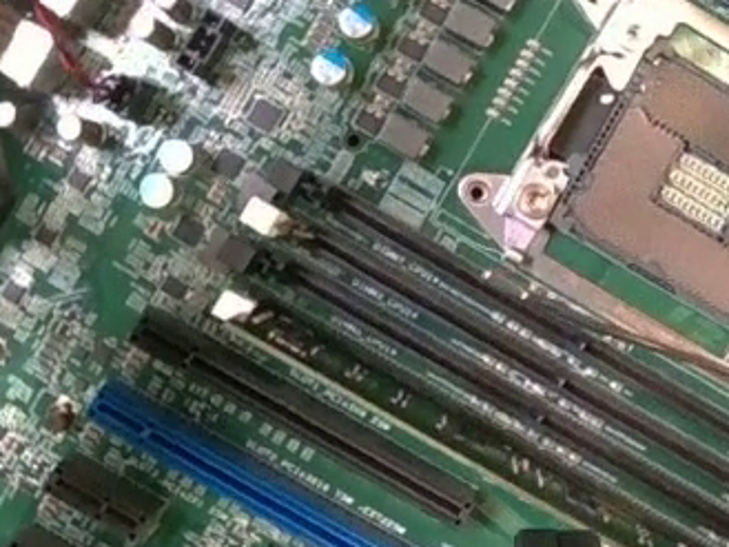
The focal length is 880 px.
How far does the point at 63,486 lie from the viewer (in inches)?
8.57

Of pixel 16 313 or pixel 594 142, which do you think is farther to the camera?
pixel 16 313

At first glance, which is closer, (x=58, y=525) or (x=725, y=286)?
(x=725, y=286)

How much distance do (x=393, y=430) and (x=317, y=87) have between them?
0.086m

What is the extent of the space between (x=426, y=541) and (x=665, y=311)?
0.082 meters

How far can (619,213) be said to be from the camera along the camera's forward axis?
0.206 metres

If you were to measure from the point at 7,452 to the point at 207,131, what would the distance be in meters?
0.093

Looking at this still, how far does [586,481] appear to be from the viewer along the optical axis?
0.210m

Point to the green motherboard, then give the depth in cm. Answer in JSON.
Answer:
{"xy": [342, 109], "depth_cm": 21.3}

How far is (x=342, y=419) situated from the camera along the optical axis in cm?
21.6

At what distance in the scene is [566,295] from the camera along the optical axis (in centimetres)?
21.0

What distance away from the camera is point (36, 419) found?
228 mm

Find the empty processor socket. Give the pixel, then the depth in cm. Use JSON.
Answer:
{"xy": [705, 184], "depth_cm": 20.5}

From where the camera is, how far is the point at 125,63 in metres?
0.218

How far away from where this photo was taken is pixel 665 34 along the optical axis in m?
0.201

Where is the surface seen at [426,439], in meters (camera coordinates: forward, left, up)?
(0.214, -0.016, -0.040)

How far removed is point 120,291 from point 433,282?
0.250 ft

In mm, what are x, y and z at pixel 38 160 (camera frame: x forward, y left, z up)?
(222, 78, 28)
